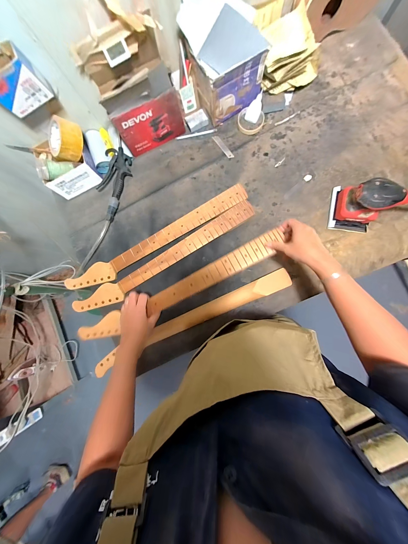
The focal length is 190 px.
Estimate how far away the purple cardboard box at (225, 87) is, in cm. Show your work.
Opposite edges: (180, 33), (216, 126)
Physical span ~ 28.7 cm
Apparent span = sqrt((216 - 180)**2 + (126 - 33)**2) = 100 px
Depth = focal length * physical span / apparent span = 190 * 28.7 / 100 = 54.5 cm
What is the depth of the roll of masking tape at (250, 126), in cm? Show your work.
Opposite edges: (236, 122), (264, 122)
Physical span ~ 9.1 cm
Apparent span = 264 - 236 = 28 px
Depth = focal length * physical span / apparent span = 190 * 9.1 / 28 = 61.8 cm
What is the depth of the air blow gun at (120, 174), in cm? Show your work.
Opposite edges: (120, 136), (109, 223)
Physical span ~ 29.4 cm
Apparent span = sqrt((120 - 109)**2 + (223 - 136)**2) = 88 px
Depth = focal length * physical span / apparent span = 190 * 29.4 / 88 = 63.5 cm
